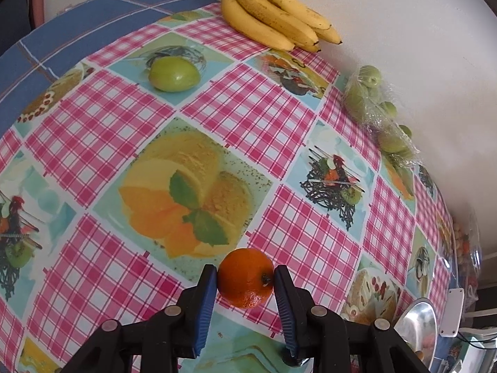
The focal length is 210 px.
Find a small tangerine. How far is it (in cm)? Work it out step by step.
Pixel: (246, 278)
Endpoints: (243, 309), (247, 247)
Size in the image = sqrt((247 - 243)^2 + (309 - 247)^2) = 62 px
Real size ≈ 3.6 cm
Depth = focal length * real size / size in the image = 210 * 3.6 / 62 = 12.2 cm
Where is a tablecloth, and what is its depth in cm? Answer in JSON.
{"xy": [107, 136], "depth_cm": 15.2}
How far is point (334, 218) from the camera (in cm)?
21.0
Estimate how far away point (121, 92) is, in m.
0.16
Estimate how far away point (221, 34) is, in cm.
23.8
